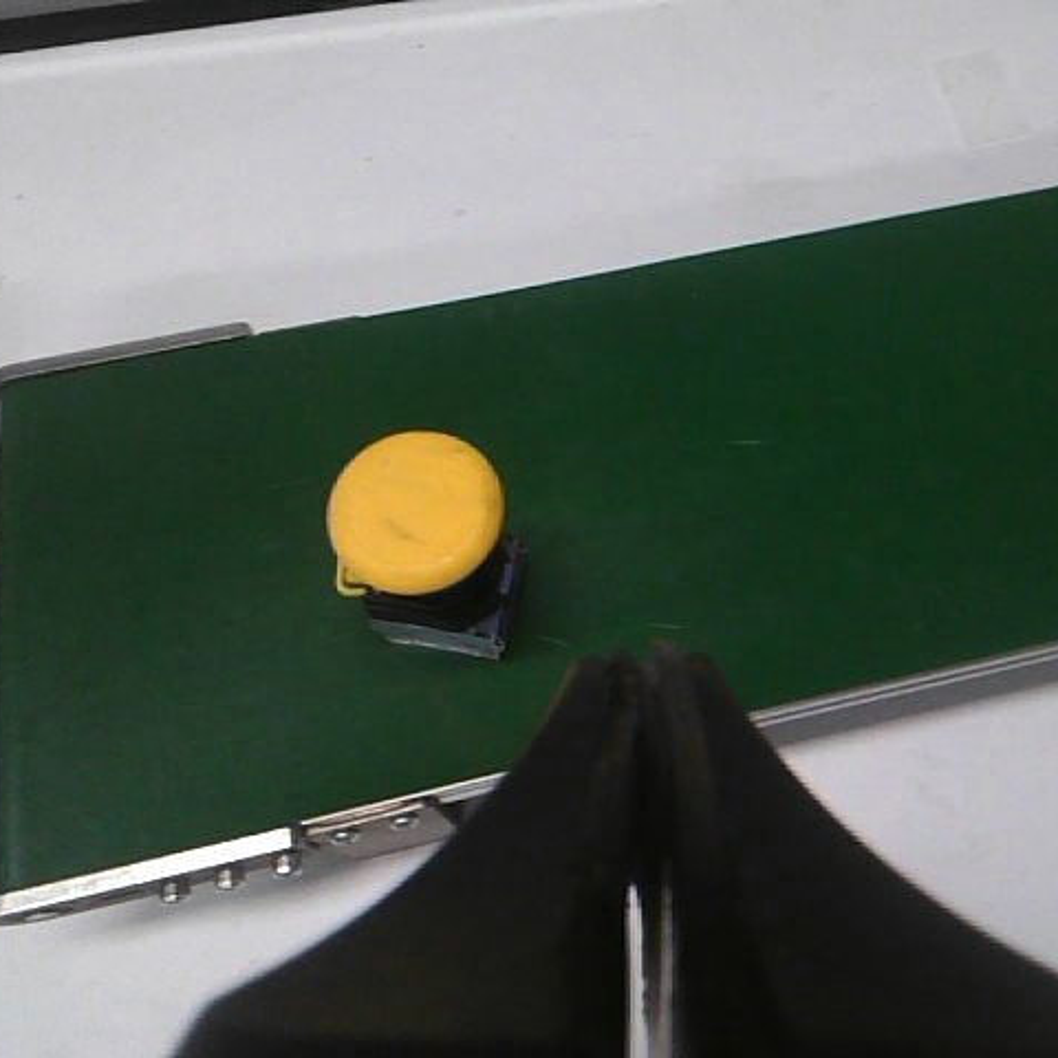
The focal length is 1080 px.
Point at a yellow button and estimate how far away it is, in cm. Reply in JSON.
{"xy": [419, 497], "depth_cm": 24.8}
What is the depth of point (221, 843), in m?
0.273
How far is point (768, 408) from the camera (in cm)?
32.6
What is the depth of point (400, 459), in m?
0.251
